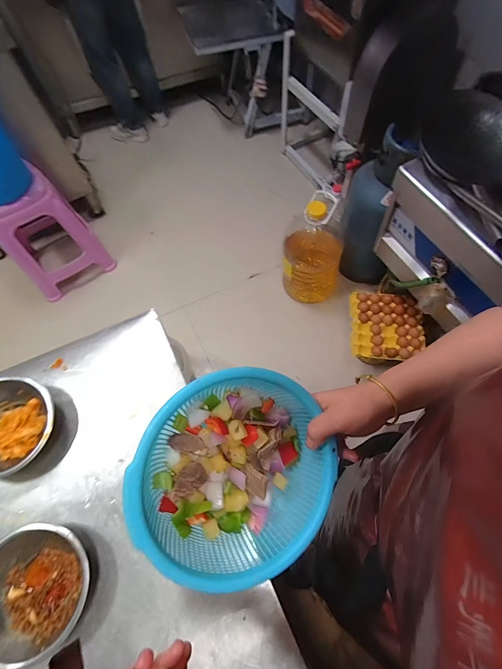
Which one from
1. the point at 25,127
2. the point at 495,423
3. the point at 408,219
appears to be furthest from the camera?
the point at 25,127

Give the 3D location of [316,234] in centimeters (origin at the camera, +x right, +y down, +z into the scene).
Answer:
(30.3, -43.6, 140.5)

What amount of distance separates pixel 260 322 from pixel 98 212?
114.9cm

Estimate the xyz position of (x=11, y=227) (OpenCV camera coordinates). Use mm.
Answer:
(-980, -432, 1382)

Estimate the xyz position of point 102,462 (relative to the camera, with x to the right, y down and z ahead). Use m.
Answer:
(-0.255, 0.227, 0.553)

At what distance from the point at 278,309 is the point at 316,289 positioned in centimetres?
20.9

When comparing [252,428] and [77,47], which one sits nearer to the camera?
[252,428]

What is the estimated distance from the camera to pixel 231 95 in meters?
2.417

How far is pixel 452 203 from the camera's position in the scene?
0.833 metres

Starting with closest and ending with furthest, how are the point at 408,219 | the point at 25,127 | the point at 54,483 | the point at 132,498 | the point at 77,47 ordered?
the point at 132,498 → the point at 54,483 → the point at 408,219 → the point at 25,127 → the point at 77,47

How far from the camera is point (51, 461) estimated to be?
55.9 cm

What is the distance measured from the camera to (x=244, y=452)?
12.92 inches

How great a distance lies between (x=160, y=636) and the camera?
0.441 m

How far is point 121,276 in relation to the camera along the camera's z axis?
5.775 ft

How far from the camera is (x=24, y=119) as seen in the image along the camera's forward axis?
1.463 m

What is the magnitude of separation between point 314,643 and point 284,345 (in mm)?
1116

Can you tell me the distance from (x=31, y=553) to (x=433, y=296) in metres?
1.131

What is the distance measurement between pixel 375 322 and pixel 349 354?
0.990 ft

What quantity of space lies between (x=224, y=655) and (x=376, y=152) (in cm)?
191.0

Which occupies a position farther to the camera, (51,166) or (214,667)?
(51,166)

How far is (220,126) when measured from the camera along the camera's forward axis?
2.386 m

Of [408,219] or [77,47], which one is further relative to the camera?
[77,47]

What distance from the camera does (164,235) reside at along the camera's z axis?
1882mm
